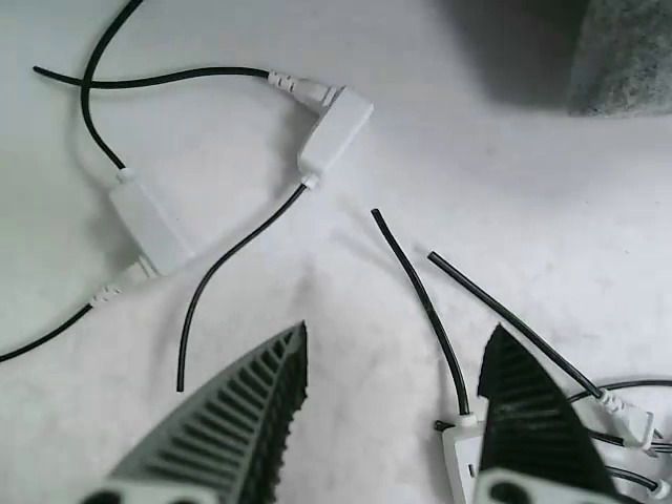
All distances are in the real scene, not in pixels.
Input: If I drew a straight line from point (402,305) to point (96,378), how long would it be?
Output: A straight line from point (402,305) to point (96,378) would be 16.3 cm long.
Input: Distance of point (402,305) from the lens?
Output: The photo places point (402,305) at a depth of 26.1 cm.
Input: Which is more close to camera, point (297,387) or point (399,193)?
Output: Between point (297,387) and point (399,193), the lens is nearest to point (297,387).
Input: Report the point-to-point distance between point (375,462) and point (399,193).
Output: The real-world distance between point (375,462) and point (399,193) is approximately 14.5 cm.
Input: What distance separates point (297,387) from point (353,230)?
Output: Between point (297,387) and point (353,230), the distance is 15.0 cm.
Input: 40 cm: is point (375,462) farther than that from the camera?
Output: No.
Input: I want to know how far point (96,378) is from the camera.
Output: Relative to the camera, point (96,378) sits at a depth of 24.1 cm.
